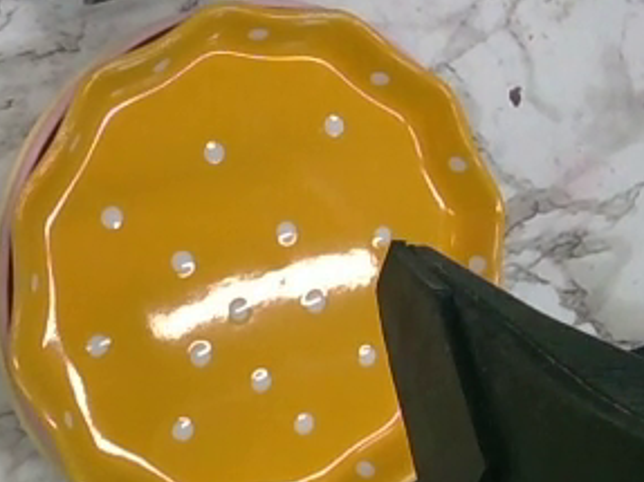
Let me know the depth of the spot at (514, 371). Measure in inches.
4.2 inches
Where along the depth axis is the spot at (113, 21), counting from the camera (inches)?
12.7 inches
Need to know if the spot at (606, 95) is further from the camera than the orange scalloped plate at (243, 267).
Yes
Would the spot at (411, 153) be farther from the viewpoint than the spot at (86, 252)?
Yes
Give me the depth of the spot at (169, 274). Measure in inches.
12.3 inches
Find the depth of the spot at (387, 460). Measure in inches.
13.9 inches
